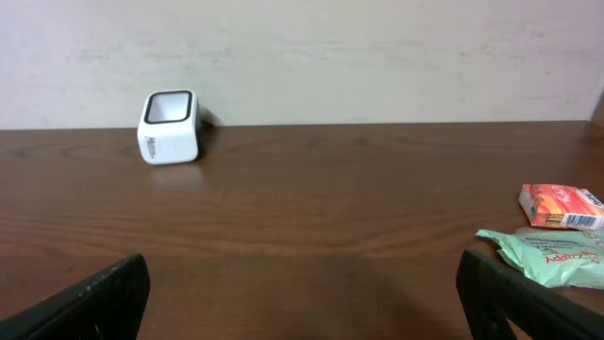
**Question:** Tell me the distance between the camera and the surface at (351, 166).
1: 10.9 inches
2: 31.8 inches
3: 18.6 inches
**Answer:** 3: 18.6 inches

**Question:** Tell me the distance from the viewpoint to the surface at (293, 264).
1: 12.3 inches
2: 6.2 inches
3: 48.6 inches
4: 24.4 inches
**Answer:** 1: 12.3 inches

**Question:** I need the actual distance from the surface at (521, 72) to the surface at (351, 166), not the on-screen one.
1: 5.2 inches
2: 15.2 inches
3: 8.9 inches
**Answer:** 2: 15.2 inches

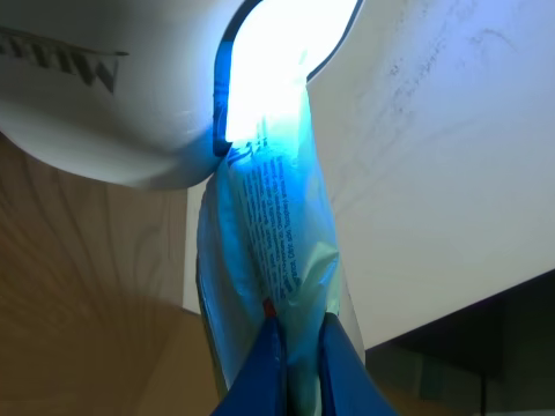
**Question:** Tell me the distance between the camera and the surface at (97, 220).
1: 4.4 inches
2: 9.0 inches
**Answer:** 2: 9.0 inches

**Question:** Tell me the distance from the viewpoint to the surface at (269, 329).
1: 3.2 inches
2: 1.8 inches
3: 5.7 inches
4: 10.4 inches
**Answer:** 1: 3.2 inches

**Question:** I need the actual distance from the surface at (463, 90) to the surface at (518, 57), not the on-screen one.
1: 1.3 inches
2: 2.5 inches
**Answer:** 1: 1.3 inches

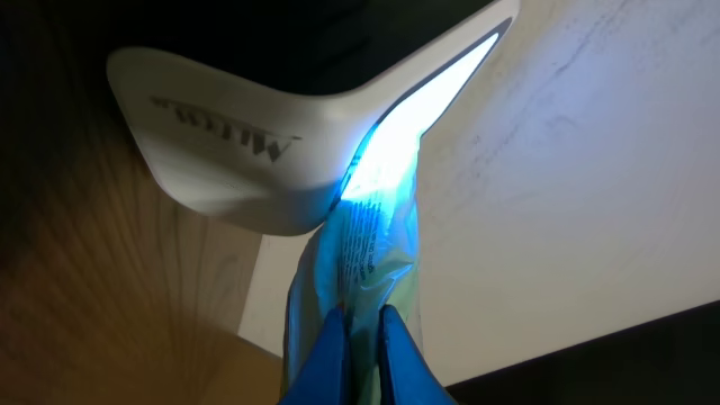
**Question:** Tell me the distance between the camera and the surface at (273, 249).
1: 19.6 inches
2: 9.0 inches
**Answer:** 1: 19.6 inches

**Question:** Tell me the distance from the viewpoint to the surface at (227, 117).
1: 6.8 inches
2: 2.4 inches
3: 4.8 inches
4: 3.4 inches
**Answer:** 4: 3.4 inches

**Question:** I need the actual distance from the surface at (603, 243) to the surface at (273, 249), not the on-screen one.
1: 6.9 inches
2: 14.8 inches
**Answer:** 2: 14.8 inches

